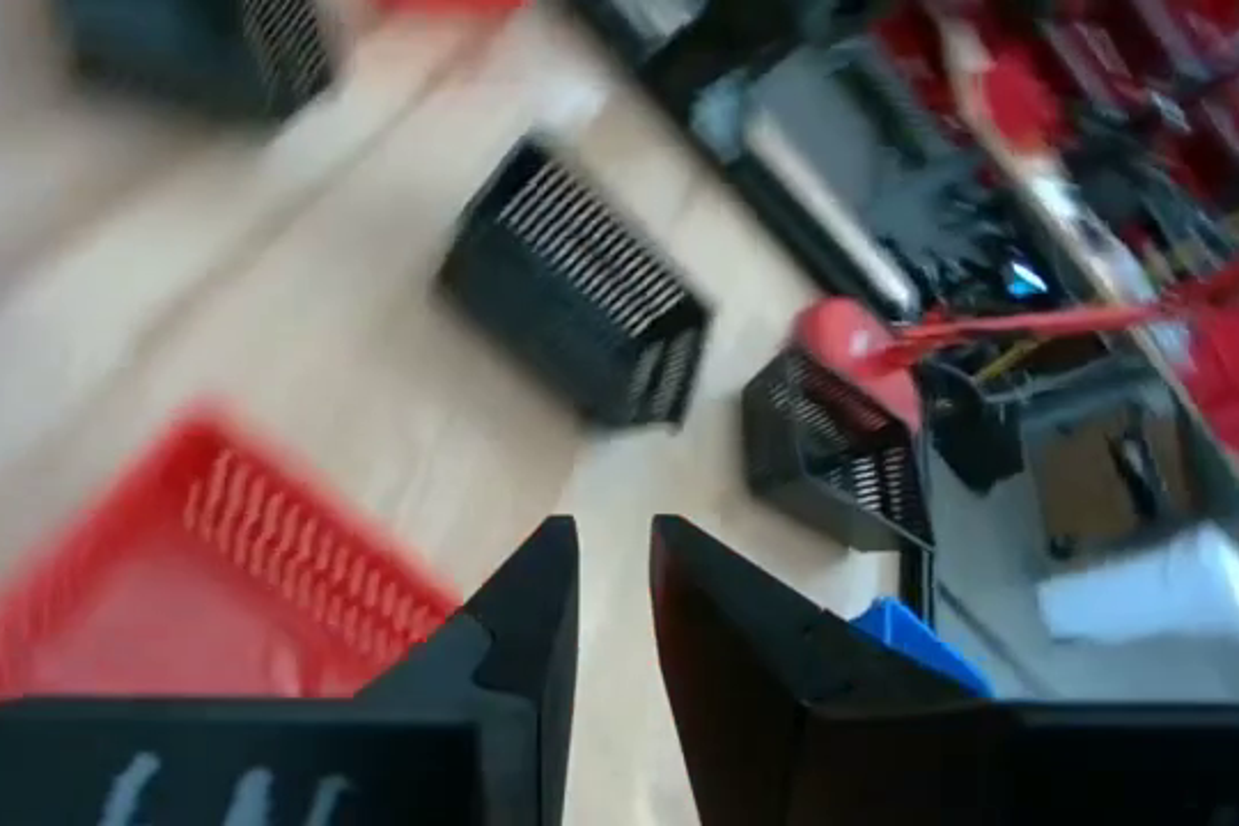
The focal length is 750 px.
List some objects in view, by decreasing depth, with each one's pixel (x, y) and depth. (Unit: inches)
- black plastic basket: [817, 448], 22.3 in
- black plastic basket: [540, 260], 17.3 in
- black plastic basket: [267, 60], 14.3 in

